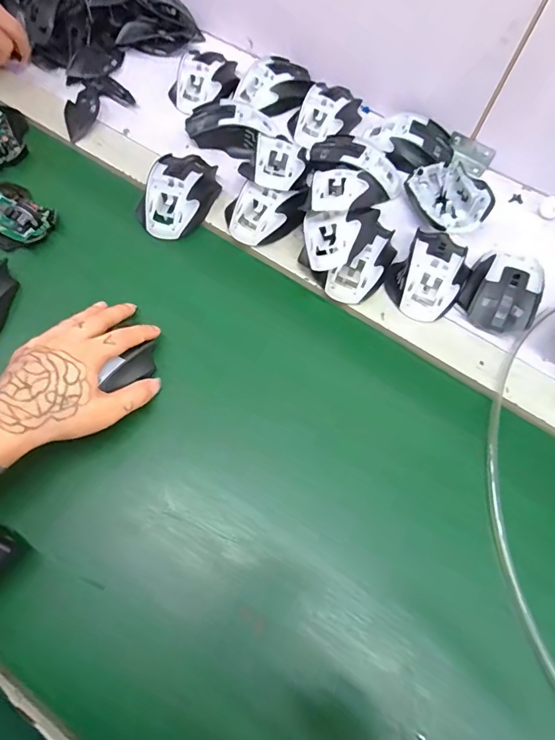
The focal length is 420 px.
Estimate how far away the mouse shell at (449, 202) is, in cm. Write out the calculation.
Opposite edges: (408, 197), (495, 197)
True size ≈ 9.9 cm
Apparent size = 495 - 408 = 87 px
Distance = focal length * true size / apparent size = 420 * 9.9 / 87 = 47.8 cm
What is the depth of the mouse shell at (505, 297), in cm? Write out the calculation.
Opposite edges: (459, 294), (543, 294)
True size ≈ 8.6 cm
Apparent size = 543 - 459 = 84 px
Distance = focal length * true size / apparent size = 420 * 8.6 / 84 = 43.0 cm
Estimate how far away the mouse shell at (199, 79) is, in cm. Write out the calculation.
Opposite edges: (173, 84), (237, 83)
True size ≈ 8.5 cm
Apparent size = sqrt((237 - 173)^2 + (84 - 83)^2) = 64 px
Distance = focal length * true size / apparent size = 420 * 8.5 / 64 = 55.8 cm
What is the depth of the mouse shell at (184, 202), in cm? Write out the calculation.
Opposite edges: (170, 153), (170, 241)
True size ≈ 9.8 cm
Apparent size = 241 - 153 = 88 px
Distance = focal length * true size / apparent size = 420 * 9.8 / 88 = 46.8 cm
